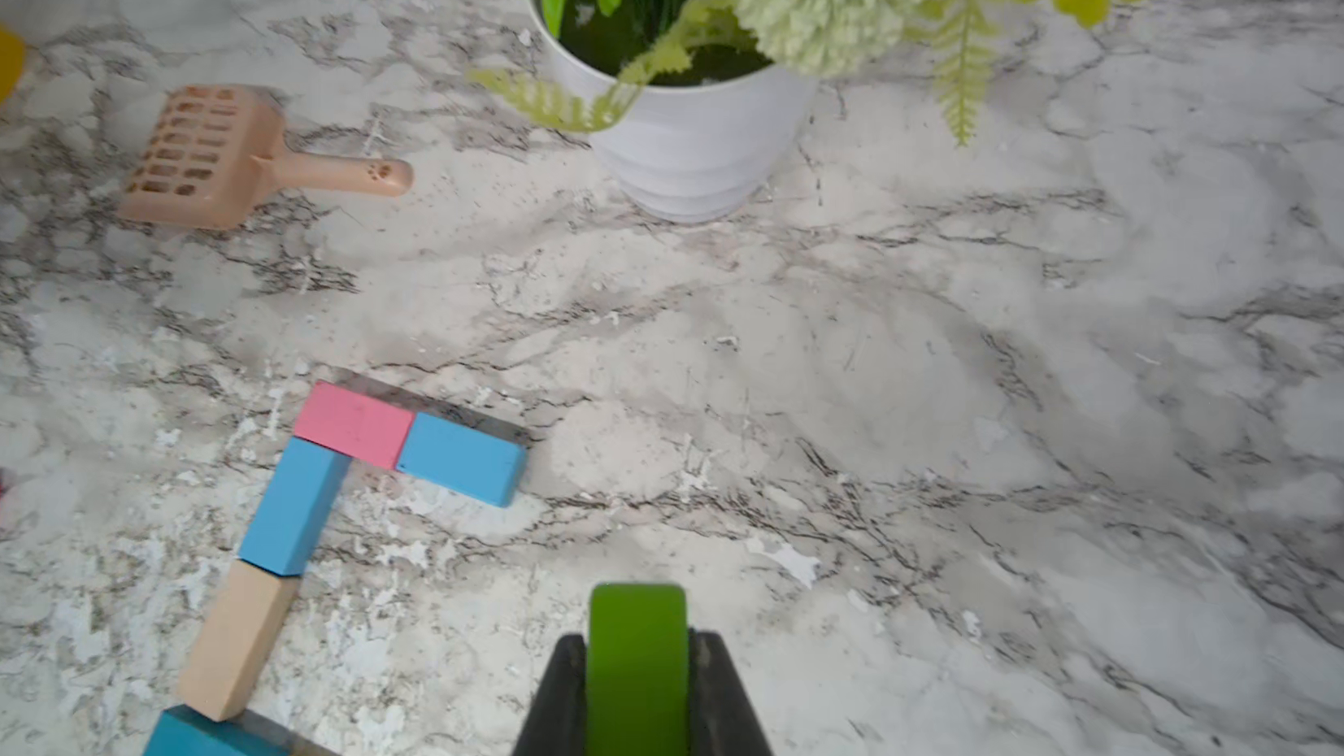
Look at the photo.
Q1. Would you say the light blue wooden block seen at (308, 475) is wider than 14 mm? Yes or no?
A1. Yes.

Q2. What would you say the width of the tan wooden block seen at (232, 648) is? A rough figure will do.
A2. 33 mm.

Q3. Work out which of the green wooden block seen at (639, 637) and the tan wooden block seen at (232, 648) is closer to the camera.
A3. The green wooden block.

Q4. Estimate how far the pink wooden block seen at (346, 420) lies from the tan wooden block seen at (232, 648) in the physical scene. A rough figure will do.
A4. 107 mm.

